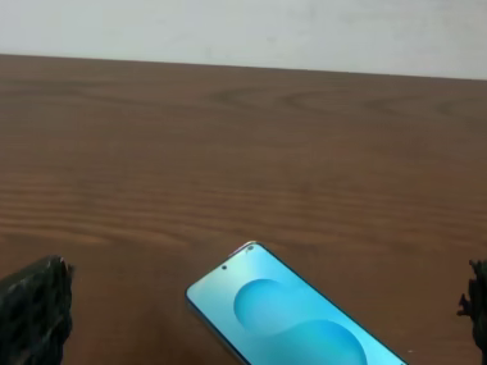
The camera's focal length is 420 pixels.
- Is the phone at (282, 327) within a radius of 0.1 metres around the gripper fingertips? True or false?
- false
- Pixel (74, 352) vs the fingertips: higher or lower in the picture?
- lower
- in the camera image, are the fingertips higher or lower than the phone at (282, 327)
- higher
